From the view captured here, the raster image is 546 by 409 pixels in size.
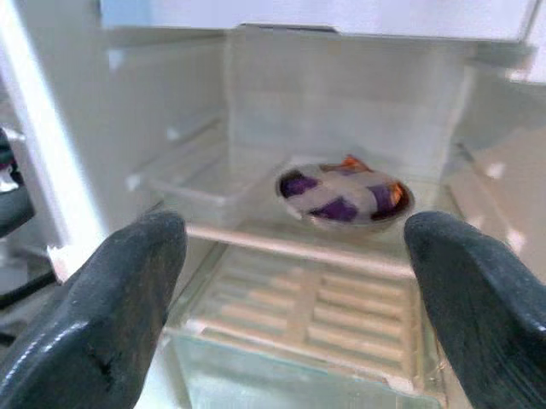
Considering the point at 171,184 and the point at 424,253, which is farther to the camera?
the point at 171,184

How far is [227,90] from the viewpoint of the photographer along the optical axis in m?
0.551

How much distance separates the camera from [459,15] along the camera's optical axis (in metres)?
0.213

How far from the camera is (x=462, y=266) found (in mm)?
73

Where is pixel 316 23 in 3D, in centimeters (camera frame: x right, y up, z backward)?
(2.9, 12.4, -23.9)

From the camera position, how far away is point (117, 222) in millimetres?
363

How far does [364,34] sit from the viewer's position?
0.235 m

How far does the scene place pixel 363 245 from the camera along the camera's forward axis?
35.8cm

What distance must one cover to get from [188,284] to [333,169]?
0.283 meters

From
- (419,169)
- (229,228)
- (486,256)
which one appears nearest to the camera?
(486,256)

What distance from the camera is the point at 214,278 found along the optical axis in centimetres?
54.3

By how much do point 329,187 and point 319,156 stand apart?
15.8 cm

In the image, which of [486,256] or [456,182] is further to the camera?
[456,182]

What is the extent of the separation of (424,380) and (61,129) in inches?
18.29

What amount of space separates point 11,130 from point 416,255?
307 millimetres

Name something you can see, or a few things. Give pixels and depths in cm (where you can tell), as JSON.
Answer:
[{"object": "clear tray", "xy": [201, 183]}, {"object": "bowl", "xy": [344, 192], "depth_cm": 40.2}]

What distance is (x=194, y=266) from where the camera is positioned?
549 mm

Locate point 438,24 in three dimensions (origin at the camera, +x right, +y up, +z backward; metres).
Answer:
(0.105, 0.113, -0.218)
